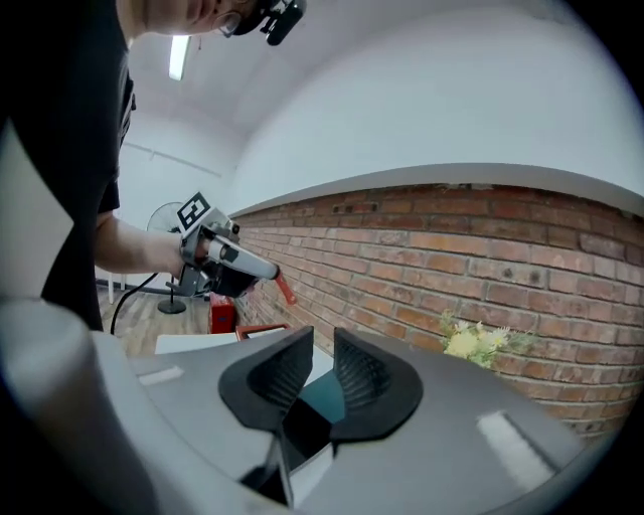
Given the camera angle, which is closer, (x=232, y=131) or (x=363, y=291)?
(x=363, y=291)

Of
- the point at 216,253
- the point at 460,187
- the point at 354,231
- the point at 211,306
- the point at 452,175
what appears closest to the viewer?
the point at 216,253

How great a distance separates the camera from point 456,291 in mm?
335

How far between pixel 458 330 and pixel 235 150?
3365 mm

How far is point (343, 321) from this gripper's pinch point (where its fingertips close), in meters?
0.51

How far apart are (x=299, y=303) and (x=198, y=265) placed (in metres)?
0.61

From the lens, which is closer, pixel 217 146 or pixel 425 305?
pixel 425 305

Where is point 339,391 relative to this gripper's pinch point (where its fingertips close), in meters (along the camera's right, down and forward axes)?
(0.043, 0.303, 0.203)

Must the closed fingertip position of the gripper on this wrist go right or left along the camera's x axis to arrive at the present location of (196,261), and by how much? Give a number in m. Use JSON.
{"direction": "left", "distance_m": 0.185}

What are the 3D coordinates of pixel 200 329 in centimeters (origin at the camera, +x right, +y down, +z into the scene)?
(-180.1, 109.9, 169.0)

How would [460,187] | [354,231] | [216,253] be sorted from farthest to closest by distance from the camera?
[354,231]
[460,187]
[216,253]

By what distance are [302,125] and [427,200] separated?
3.174ft

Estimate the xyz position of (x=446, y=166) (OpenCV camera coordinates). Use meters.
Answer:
(0.304, -0.220, 0.291)

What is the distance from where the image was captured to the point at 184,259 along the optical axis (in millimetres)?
174

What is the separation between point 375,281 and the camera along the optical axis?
50.9 centimetres

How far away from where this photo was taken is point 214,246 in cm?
19.3

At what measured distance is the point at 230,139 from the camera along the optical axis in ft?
6.81

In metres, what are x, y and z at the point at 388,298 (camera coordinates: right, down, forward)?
(0.209, 0.148, 0.467)

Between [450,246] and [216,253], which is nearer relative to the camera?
[216,253]

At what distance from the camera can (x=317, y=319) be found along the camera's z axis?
65.2cm

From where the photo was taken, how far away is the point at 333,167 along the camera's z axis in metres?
0.55

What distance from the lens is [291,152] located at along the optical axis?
2.823ft

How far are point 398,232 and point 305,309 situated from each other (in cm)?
54.2

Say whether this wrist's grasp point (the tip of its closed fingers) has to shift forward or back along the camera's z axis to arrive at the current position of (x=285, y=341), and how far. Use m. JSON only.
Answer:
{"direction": "back", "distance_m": 0.024}

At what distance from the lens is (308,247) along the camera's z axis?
2.578ft

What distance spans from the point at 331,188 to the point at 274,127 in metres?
1.49

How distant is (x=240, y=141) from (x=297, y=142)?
7.691 ft
